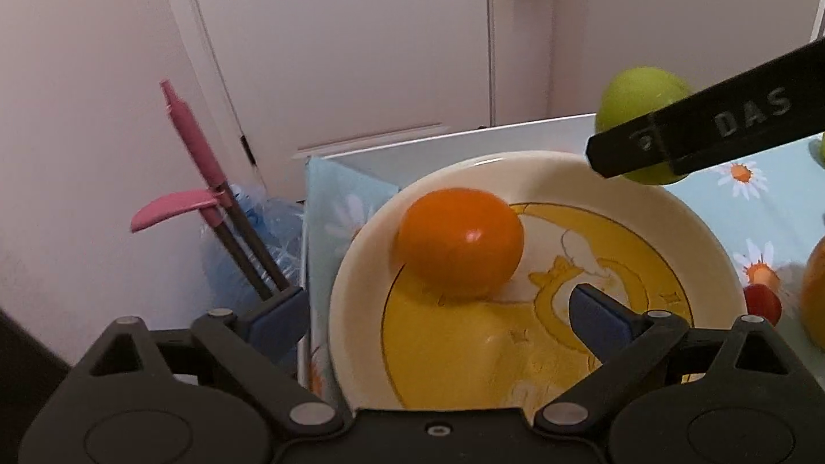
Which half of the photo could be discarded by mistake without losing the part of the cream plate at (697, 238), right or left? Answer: left
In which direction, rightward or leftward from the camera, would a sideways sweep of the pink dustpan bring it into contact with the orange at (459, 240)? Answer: rightward
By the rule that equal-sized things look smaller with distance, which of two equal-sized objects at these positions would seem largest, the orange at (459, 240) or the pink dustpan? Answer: the orange
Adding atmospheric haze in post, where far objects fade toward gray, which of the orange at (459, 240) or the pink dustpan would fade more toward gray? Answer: the pink dustpan
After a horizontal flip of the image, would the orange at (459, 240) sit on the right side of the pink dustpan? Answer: no
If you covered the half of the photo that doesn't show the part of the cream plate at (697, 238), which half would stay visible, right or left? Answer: right
